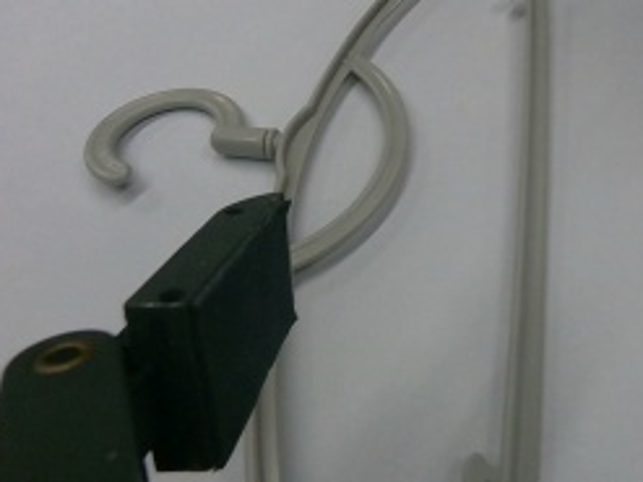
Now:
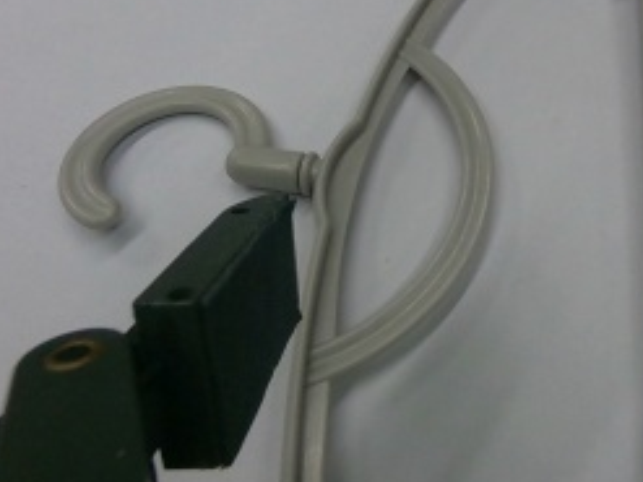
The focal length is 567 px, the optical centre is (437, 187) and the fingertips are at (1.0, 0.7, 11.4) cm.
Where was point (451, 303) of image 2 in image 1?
[373, 227]
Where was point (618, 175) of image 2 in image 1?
[502, 145]
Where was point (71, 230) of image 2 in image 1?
[92, 186]
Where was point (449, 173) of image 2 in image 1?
[376, 142]
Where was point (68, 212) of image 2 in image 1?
[90, 172]
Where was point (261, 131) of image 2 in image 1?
[236, 116]
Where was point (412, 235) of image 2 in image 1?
[347, 184]
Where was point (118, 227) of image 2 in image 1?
[128, 187]
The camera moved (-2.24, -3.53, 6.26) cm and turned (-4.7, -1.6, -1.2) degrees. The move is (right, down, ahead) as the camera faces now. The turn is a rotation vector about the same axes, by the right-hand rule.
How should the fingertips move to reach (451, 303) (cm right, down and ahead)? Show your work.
In image 1: (373, 227)
Lens distortion: small
Without the rotation = (373, 227) rotated by (4.7, 1.6, 1.2) degrees = (389, 179)
Parallax in y = 179 - 303 = -124 px
Pixels from centre = 179 - 187 = -8 px
Depth = (focal length · move down - pixels from centre · move ahead) / parallax = (567 · (-3.53) - (-8) · 6.26) / (-124) = (-2001.51 - (-50.08)) / (-124) = -1951.43 / (-124) = 15.7 cm
Right of the camera = (x - centre x) · depth / focal length = (451 - 437) · 15.7 / 567 = 0.4 cm
Down from the camera = (y - centre y) · depth / focal length = (303 - 187) · 15.7 / 567 = 3.2 cm
From the fingertips = (right, down, depth) - fingertips = (0.4, 3.2, 15.7) - (1.0, 0.7, 11.4) = (-0.6, 2.5, 4.3) cm
Between the fingers? no
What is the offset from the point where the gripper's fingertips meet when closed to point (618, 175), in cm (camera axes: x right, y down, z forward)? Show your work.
In image 1: (502, 145)
Lens distortion: small
Without the rotation = (502, 145) rotated by (4.7, 1.6, 1.2) degrees = (520, 99)
Parallax in x = 520 - 618 = -98 px
Pixels from centre = 520 - 437 = 83 px
Depth = (focal length · move right - pixels from centre · move ahead) / parallax = (567 · (-2.24) - 83 · 6.26) / (-98) = (-1270.08 - 519.58) / (-98) = -1789.66 / (-98) = 18.3 cm
Right of the camera = (x - centre x) · depth / focal length = (618 - 437) · 18.3 / 567 = 5.8 cm
Down from the camera = (y - centre y) · depth / focal length = (175 - 187) · 18.3 / 567 = -0.4 cm
From the fingertips = (right, down, depth) - fingertips = (5.8, -0.4, 18.3) - (1.0, 0.7, 11.4) = (4.8, -1.1, 6.9) cm
Between the fingers? no
